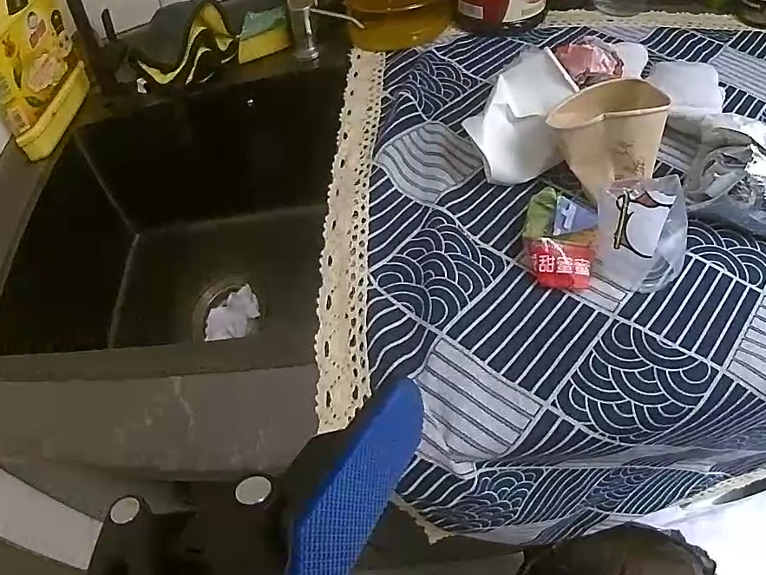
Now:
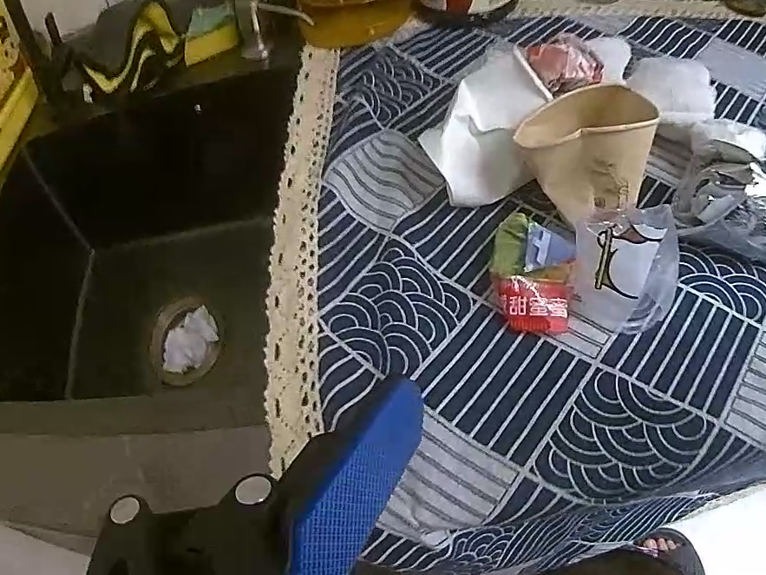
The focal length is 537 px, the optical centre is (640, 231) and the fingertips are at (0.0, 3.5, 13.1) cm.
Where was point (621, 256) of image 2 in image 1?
[636, 218]
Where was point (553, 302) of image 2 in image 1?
[577, 262]
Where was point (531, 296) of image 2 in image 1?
[558, 256]
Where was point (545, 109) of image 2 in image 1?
[573, 98]
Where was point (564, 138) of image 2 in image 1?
[589, 121]
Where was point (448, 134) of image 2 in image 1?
[488, 119]
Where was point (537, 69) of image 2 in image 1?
[566, 65]
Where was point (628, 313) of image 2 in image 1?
[643, 275]
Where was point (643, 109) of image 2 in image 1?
[657, 98]
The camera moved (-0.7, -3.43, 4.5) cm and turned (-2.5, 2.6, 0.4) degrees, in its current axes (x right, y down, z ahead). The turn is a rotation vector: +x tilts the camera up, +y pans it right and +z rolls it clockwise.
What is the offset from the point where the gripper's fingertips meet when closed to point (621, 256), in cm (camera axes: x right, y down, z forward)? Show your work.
In image 1: (636, 218)
Lens distortion: small
Without the rotation = (636, 218) rotated by (2.5, -2.6, -0.4) degrees = (611, 195)
Parallax in y = 195 - 256 = -61 px
Pixels from centre = 195 - 231 = -36 px
Depth = (focal length * move down - pixels from centre * move ahead) / parallax = (537 * (-3.43) - (-36) * 4.5) / (-61) = (-1841.91 - (-162)) / (-61) = -1679.91 / (-61) = 27.5 cm
Right of the camera = (x - centre x) * depth / focal length = (621 - 640) * 27.5 / 537 = -1.0 cm
Down from the camera = (y - centre y) * depth / focal length = (256 - 231) * 27.5 / 537 = 1.3 cm
Offset = (right, down, depth) - fingertips = (-1.0, 1.3, 27.5) - (0.0, 3.5, 13.1) = (-1.0, -2.2, 14.4) cm
Between the fingers? no
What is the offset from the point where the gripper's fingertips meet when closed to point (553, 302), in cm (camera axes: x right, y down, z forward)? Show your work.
In image 1: (577, 262)
Lens distortion: small
Without the rotation = (577, 262) rotated by (2.5, -2.6, -0.4) degrees = (552, 239)
Parallax in y = 239 - 302 = -63 px
Pixels from centre = 239 - 231 = 8 px
Depth = (focal length * move down - pixels from centre * move ahead) / parallax = (537 * (-3.43) - 8 * 4.5) / (-63) = (-1841.91 - 36) / (-63) = -1877.91 / (-63) = 29.8 cm
Right of the camera = (x - centre x) * depth / focal length = (553 - 640) * 29.8 / 537 = -4.8 cm
Down from the camera = (y - centre y) * depth / focal length = (302 - 231) * 29.8 / 537 = 3.9 cm
Offset = (right, down, depth) - fingertips = (-4.8, 3.9, 29.8) - (0.0, 3.5, 13.1) = (-4.8, 0.4, 16.7) cm
Between the fingers? no
